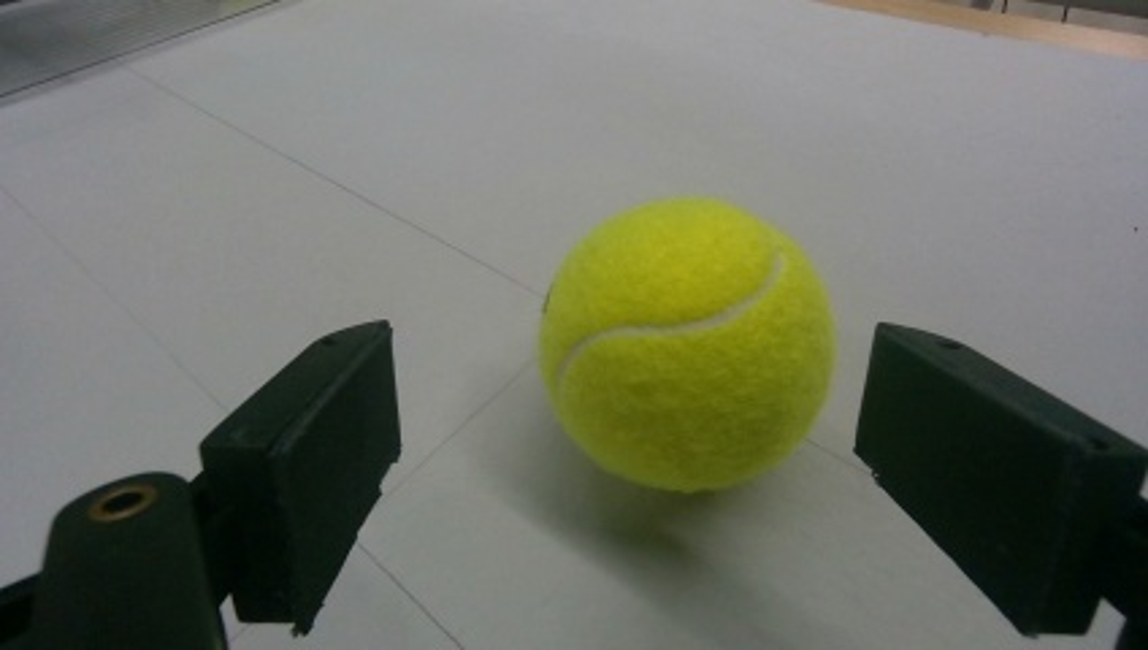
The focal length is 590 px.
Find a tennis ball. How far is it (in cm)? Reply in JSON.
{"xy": [686, 331], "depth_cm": 10.9}
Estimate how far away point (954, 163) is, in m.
0.241
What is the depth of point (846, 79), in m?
0.294
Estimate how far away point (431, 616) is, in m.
0.133
